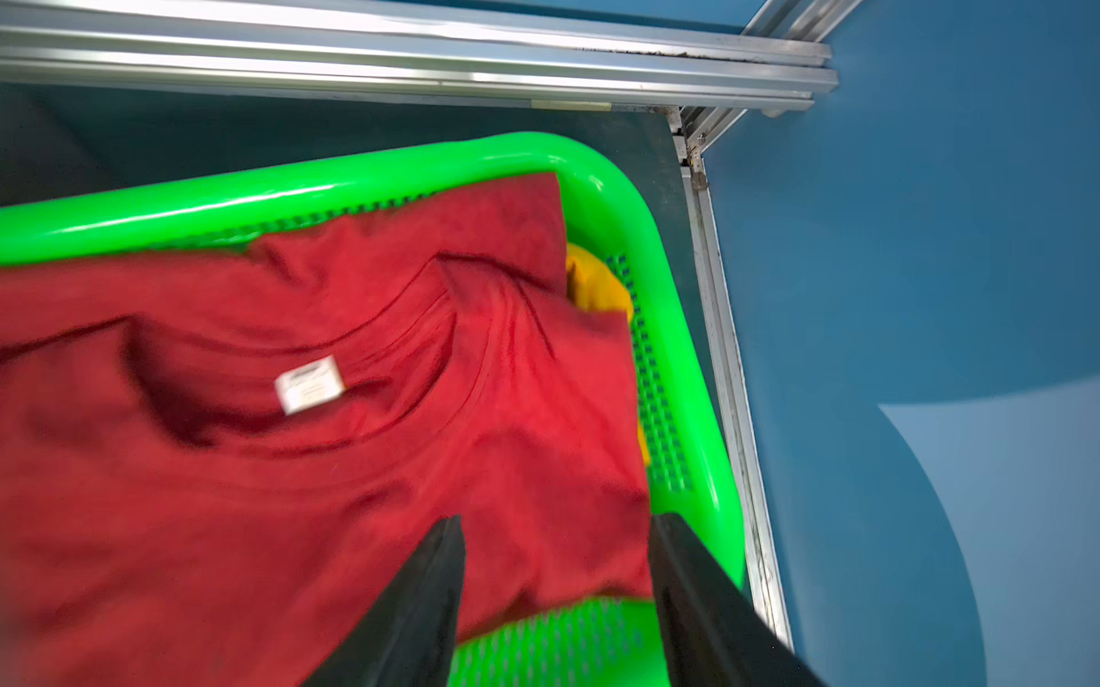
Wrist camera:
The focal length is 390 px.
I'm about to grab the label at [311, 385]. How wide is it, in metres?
Probably around 0.020m.
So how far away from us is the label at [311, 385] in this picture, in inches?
Depth: 7.6in.
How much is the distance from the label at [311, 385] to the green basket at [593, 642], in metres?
Straight line: 0.193m.
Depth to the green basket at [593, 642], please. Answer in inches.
I'd say 8.1in.
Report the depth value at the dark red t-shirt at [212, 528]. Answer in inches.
The dark red t-shirt at [212, 528] sits about 7.0in away.
